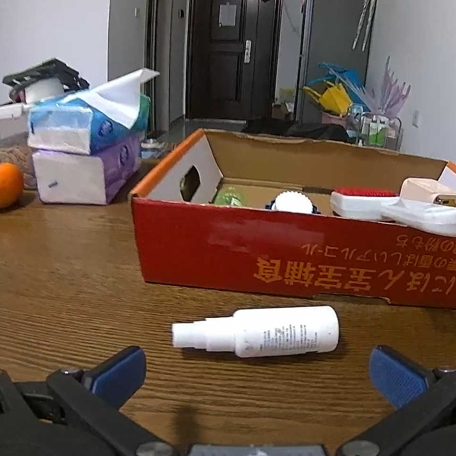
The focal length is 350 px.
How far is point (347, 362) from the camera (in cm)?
20.8
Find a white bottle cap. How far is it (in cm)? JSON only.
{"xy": [290, 199], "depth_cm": 33.2}
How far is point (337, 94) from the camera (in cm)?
224.5
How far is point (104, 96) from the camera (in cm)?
36.5
